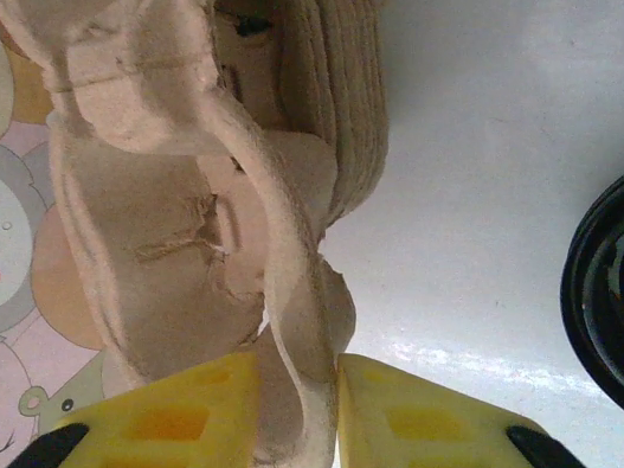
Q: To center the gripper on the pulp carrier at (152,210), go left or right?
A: left
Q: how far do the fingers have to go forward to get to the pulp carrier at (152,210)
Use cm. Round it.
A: approximately 5 centimetres
